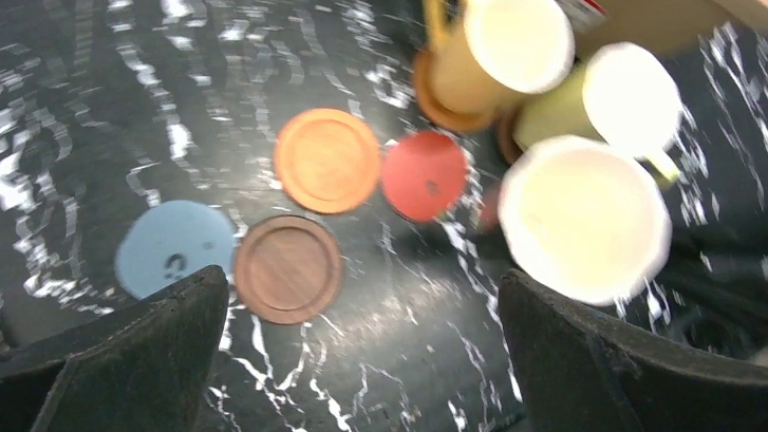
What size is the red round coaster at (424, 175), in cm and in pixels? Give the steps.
True size ≈ 7.7 cm
Edge pixels: (401, 139), (448, 209)
Apparent size = sqrt((448 - 401)^2 + (209 - 139)^2) = 84 px
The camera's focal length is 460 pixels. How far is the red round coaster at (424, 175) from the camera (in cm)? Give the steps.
Depth = focal length * true size / apparent size = 460 * 7.7 / 84 = 42.2 cm
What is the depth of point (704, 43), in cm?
51.1
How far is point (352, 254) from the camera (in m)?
0.396
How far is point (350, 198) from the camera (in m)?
0.392
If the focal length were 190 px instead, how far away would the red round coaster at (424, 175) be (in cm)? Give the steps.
Depth = focal length * true size / apparent size = 190 * 7.7 / 84 = 17.4 cm
